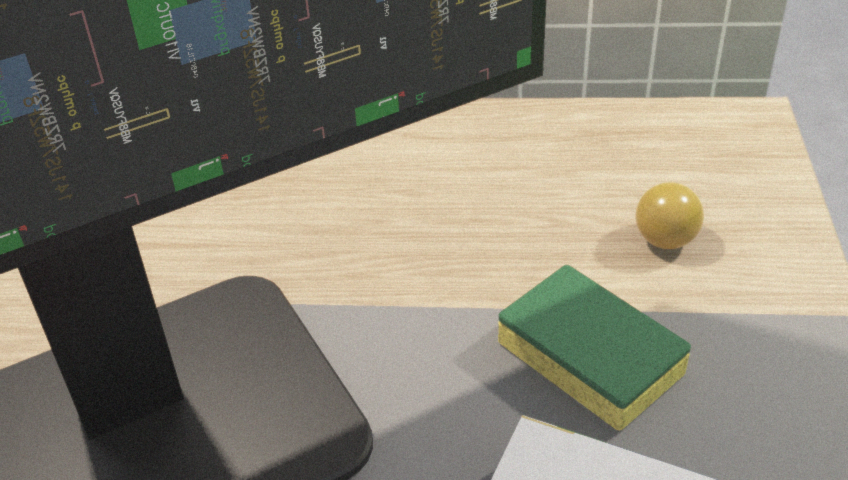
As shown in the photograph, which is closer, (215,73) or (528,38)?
(215,73)

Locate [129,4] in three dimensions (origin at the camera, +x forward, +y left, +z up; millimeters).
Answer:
(428, 119, 95)

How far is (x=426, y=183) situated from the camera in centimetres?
74.4

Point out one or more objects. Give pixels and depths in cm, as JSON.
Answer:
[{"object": "ball", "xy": [669, 215], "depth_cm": 65.7}]

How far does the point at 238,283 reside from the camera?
0.661 m

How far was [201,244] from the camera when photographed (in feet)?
2.317

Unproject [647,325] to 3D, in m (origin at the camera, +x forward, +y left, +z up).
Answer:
(0.602, -0.127, -0.049)

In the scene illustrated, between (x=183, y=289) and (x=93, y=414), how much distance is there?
0.128m

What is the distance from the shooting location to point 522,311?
0.613m

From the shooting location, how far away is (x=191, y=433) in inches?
22.71

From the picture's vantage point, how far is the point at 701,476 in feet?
1.686

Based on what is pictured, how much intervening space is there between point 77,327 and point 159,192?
9.0 centimetres

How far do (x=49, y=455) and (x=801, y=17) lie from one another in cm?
242.6

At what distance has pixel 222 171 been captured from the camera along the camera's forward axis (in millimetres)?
501

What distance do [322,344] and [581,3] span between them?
1.265ft

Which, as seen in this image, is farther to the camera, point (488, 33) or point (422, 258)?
point (422, 258)

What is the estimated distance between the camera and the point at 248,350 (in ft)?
2.033

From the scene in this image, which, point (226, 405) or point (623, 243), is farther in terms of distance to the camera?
point (623, 243)
